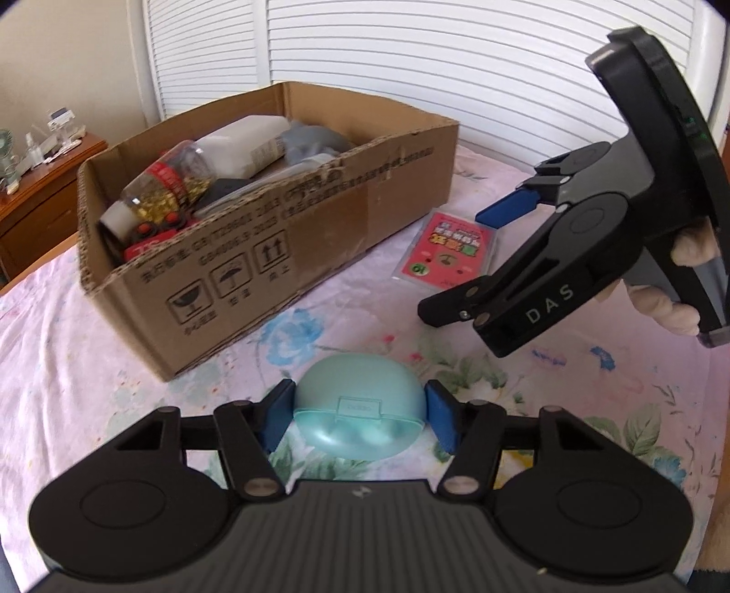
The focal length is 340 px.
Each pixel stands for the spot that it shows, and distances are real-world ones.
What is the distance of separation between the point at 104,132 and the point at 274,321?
1.385 m

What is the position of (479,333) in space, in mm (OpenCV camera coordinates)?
(47, 11, 129)

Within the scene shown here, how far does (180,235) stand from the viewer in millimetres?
124

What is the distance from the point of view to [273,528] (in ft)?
0.156

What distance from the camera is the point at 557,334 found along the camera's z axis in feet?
0.613

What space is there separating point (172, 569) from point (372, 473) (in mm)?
112

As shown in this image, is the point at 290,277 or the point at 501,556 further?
the point at 290,277

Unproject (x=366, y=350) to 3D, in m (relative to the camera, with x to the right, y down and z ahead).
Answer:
(0.003, 0.024, 0.180)

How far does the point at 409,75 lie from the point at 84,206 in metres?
0.494

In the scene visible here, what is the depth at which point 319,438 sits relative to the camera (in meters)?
0.130

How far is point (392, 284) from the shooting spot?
0.212m

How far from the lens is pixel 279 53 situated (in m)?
0.553

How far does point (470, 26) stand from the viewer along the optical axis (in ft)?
1.114

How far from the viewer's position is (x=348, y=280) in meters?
0.214

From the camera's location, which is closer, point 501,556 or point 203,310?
point 501,556

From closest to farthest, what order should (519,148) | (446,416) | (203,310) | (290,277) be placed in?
1. (446,416)
2. (203,310)
3. (290,277)
4. (519,148)

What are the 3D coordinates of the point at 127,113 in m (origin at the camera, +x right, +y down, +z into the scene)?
(-0.935, -0.773, 0.958)

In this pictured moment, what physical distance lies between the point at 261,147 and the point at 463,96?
0.342 metres

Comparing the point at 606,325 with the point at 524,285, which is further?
the point at 606,325

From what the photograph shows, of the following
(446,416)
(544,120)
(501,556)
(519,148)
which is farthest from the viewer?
(519,148)

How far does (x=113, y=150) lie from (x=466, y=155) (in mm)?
374

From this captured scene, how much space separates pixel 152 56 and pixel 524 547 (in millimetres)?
1515

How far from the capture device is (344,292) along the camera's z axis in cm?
20.7
